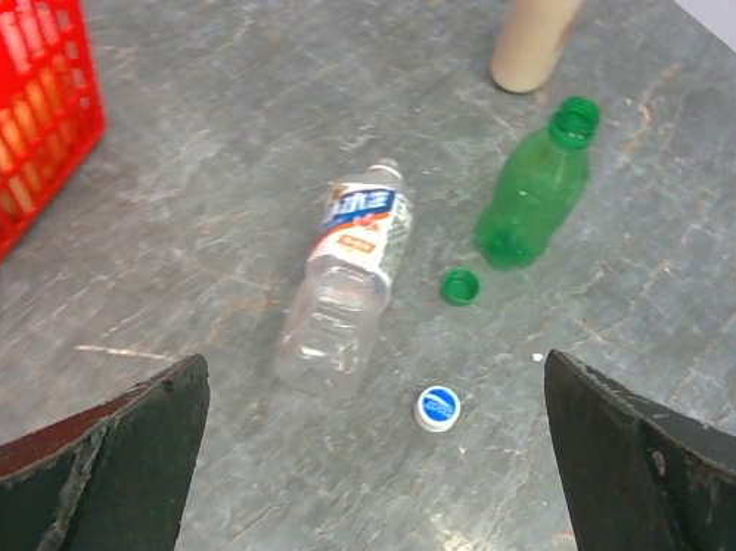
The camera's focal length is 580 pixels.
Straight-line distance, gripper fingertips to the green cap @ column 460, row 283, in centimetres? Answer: 32.9 cm
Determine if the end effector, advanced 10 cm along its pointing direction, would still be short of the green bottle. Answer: yes
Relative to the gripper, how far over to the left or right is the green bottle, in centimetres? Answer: 11.1 cm right
